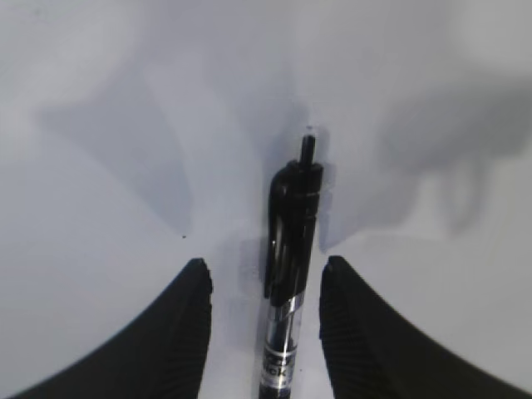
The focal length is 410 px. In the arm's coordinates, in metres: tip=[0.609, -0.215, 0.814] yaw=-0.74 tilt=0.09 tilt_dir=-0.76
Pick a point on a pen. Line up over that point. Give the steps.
Pen: at (296, 184)
Spot straight below the gripper: (257, 238)
Error right in the image ~ 0.011 m
Error up in the image ~ 0.022 m
Image right, in the arm's axes = (cos(yaw), sin(yaw)) = (cos(-0.74), sin(-0.74)) = (0.738, -0.674)
Image up, in the arm's axes = (-sin(yaw), cos(yaw)) = (0.674, 0.738)
Move = error right * image right + error up * image up = 0.011 * (0.738, -0.674) + 0.022 * (0.674, 0.738) = (0.023, 0.009) m
New position = tip + move = (0.609, -0.215) + (0.023, 0.009) = (0.632, -0.206) m
Distance to move = sqrt(0.023**2 + 0.009**2) = 0.025 m
Already lined up (within 0.02 m)? 0.025 >= 0.02, so no
